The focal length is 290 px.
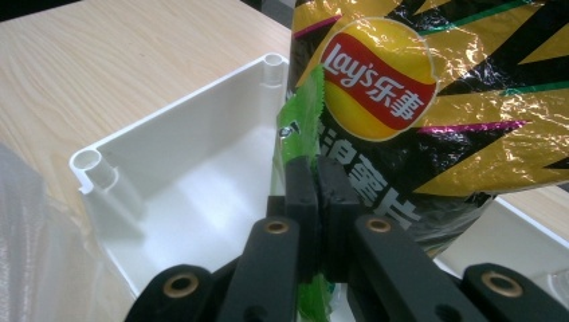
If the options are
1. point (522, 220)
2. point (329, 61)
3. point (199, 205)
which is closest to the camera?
point (329, 61)

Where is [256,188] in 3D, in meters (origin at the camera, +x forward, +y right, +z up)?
(0.278, -0.026, -0.026)

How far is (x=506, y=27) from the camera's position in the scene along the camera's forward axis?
9.7 centimetres

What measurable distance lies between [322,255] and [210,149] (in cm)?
22.2

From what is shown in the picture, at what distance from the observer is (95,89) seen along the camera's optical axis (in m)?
0.345

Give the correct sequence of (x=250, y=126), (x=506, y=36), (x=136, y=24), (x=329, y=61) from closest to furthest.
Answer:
(x=506, y=36) → (x=329, y=61) → (x=250, y=126) → (x=136, y=24)

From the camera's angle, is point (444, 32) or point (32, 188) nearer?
point (444, 32)

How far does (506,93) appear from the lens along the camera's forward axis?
10.0 centimetres

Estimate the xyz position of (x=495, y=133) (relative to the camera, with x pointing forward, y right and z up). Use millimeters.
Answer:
(102, 75, 10)

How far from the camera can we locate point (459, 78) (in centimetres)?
10.9

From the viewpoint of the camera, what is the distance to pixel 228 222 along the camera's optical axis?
25.6 cm

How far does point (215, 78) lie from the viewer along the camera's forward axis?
0.372 m

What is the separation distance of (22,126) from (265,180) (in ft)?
0.858

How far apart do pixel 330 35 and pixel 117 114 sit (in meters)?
0.275

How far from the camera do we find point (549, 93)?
92mm

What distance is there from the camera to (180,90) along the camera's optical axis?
13.90 inches

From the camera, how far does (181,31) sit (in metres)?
0.433

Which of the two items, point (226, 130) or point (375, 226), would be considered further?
point (226, 130)

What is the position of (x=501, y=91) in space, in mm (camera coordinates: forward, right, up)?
(101, 76, 24)

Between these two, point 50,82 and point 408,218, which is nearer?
point 408,218

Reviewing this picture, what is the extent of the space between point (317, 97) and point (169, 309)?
0.091 metres

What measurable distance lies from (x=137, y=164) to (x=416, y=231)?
0.203 meters

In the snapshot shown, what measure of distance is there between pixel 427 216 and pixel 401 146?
3.3 cm
